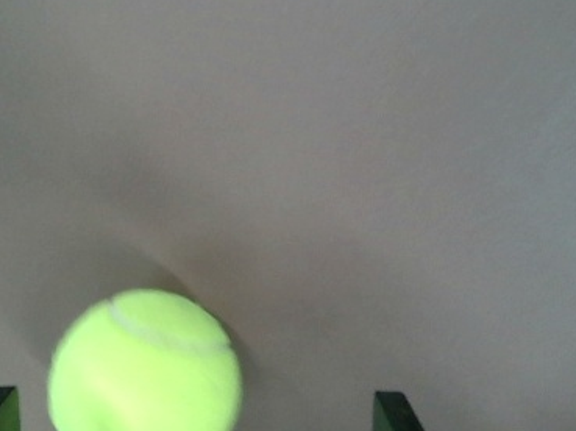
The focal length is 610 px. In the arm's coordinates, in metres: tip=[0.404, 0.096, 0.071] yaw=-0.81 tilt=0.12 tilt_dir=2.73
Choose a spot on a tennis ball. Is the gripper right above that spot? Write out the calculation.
Tennis ball: pixel (145, 374)
Where the gripper would land: (223, 332)
Error right in the image ≈ -0.022 m
Error up in the image ≈ -0.003 m
Image right, in the arm's axes = (cos(yaw), sin(yaw)) = (cos(-0.81), sin(-0.81)) = (0.689, -0.724)
Image up, in the arm's axes = (-sin(yaw), cos(yaw)) = (0.724, 0.689)
Move = error right * image right + error up * image up = -0.022 * (0.689, -0.724) + (-0.003) * (0.724, 0.689) = (-0.017, 0.014) m
Target = tip + move = (0.404, 0.096) + (-0.017, 0.014) = (0.387, 0.110) m
Distance to move = sqrt((-0.017)^2 + 0.014^2) = 0.022 m
Lined up (within 0.02 m)? 0.022 >= 0.02, so no
